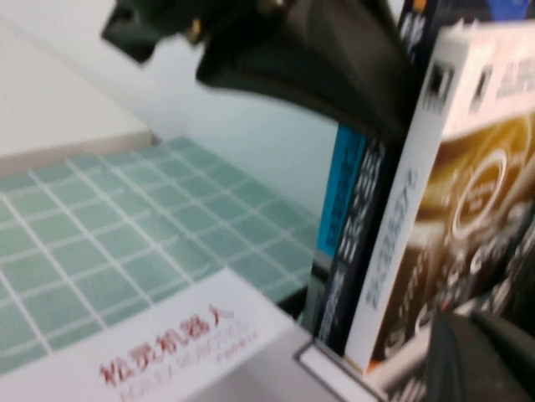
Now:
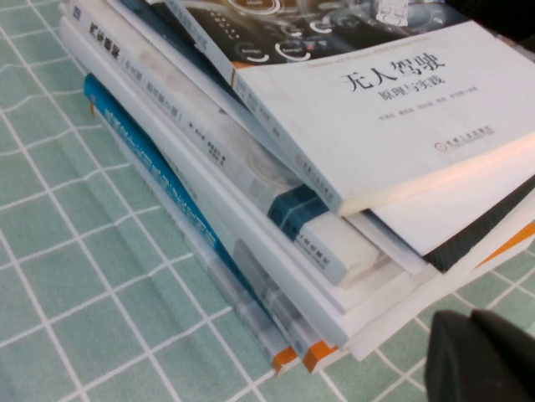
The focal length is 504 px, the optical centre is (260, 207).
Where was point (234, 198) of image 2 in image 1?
out of view
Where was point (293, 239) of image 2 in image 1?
out of view
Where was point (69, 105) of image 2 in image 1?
out of view
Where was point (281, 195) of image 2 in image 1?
out of view
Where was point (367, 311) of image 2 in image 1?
out of view
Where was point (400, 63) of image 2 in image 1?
out of view
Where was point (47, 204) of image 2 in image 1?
out of view
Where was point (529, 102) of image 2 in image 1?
out of view
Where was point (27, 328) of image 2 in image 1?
out of view
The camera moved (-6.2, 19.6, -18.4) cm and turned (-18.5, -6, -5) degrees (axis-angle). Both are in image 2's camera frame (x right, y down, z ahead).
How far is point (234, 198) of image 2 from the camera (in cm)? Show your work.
Same point in image 1: out of view, so can't triangulate
Depth ≈ 23.8 cm
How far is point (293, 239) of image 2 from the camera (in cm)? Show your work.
Same point in image 1: out of view, so can't triangulate
Depth ≈ 22.0 cm
